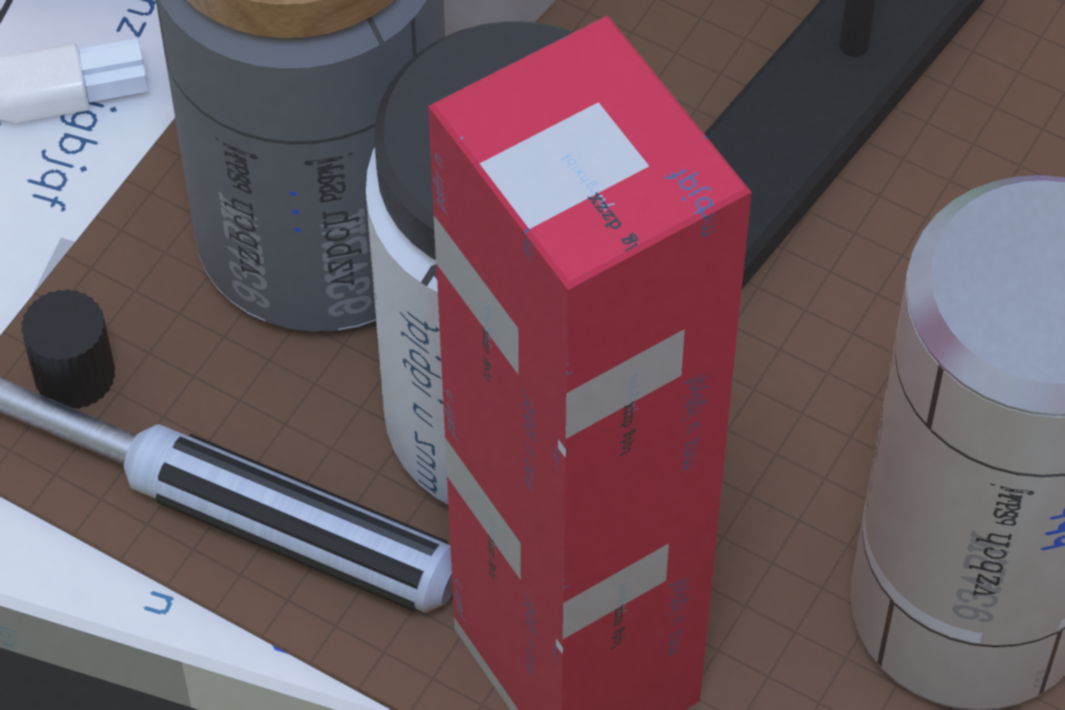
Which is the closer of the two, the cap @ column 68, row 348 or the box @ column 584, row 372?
The box.
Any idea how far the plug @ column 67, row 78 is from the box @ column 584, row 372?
26.8cm.
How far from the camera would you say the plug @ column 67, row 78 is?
76.5cm.
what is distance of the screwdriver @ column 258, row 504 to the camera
69.6cm.
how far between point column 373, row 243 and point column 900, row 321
11.5cm.
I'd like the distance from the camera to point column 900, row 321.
59.9cm.
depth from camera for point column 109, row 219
75.5cm.
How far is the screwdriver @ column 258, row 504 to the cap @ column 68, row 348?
5.7cm.
